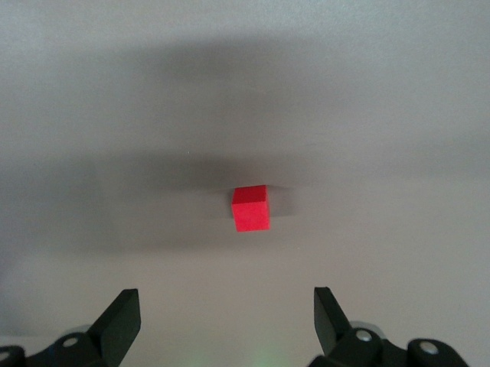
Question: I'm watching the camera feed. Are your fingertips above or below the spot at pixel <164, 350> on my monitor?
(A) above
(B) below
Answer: (A) above

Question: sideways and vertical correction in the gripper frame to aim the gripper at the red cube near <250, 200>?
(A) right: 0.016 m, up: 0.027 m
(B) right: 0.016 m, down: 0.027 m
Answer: (A) right: 0.016 m, up: 0.027 m

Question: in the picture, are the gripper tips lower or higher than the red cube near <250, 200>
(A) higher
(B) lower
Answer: (B) lower

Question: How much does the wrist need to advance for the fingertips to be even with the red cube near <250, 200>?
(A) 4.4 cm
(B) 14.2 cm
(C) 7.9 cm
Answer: (B) 14.2 cm

